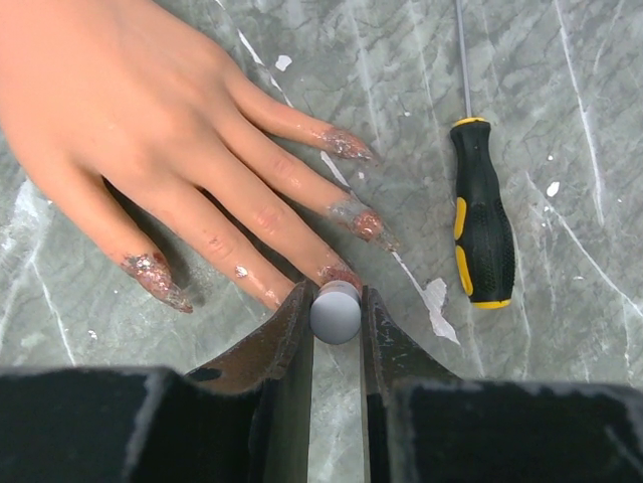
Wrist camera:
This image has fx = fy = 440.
- What distance is the nails at pixel column 365, row 222 from the camera at? Tell me briefly.
- Estimated at 0.178m.
- The counter at pixel column 638, row 121 or pixel column 436, row 373: which one is farther away from the camera? Answer in a sentence.
- The counter at pixel column 638, row 121 is more distant.
- what is distance of the small grey round brush cap at pixel column 335, row 315 to the camera
Tell me briefly.
- Somewhere near 0.126m.
- Report the depth value at the screwdriver at pixel column 482, row 236. Tell me briefly.
- Roughly 0.180m.
- What depth does the camera see pixel column 406, row 26 at? Tell me briefly.
- About 0.200m from the camera.
- I want the one farther from the camera, pixel column 547, row 446 or pixel column 464, row 58. Answer in a sentence.
- I think pixel column 464, row 58.
- How far would I have to move to get from the small grey round brush cap at pixel column 335, row 315 to the screwdriver at pixel column 482, row 236 in a straight line? Answer in a sentence.
- That's roughly 0.087m.
